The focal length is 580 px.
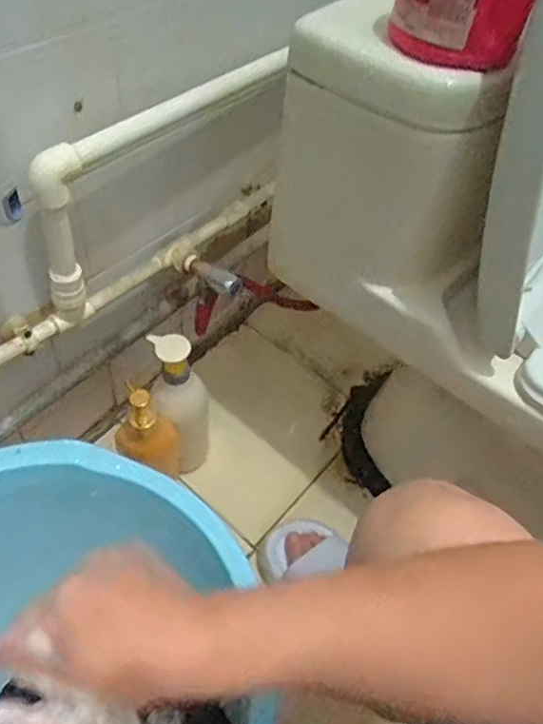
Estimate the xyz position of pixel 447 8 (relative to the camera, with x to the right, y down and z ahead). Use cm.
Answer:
(12.6, -25.2, 39.1)

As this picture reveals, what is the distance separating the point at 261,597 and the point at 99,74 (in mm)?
511

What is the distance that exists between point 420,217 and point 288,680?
0.383m

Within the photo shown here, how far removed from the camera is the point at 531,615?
30.3 centimetres

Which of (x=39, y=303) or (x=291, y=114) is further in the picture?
(x=39, y=303)

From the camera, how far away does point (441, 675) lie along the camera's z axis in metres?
0.306

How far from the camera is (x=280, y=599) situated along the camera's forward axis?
32.5 cm

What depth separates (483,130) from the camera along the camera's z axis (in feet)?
1.378

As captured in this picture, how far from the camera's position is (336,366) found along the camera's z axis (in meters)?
1.076

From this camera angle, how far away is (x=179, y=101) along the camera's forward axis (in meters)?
0.507

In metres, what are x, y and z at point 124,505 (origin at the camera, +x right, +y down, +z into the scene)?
(-0.130, 0.124, 0.522)

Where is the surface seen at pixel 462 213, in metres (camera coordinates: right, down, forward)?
(0.163, -0.128, 0.487)

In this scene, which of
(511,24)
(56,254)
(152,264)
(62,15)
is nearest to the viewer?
(511,24)

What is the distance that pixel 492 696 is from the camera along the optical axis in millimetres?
300

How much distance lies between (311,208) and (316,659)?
1.447ft

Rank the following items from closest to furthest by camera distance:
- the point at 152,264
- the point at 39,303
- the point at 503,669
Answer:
1. the point at 503,669
2. the point at 39,303
3. the point at 152,264

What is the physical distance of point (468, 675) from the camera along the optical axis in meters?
0.304

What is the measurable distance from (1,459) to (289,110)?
16.47 inches

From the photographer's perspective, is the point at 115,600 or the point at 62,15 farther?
the point at 62,15

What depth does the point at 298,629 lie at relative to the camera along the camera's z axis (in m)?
0.316

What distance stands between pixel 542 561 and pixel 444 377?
29.3 cm

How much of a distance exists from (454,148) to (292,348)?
2.246 feet
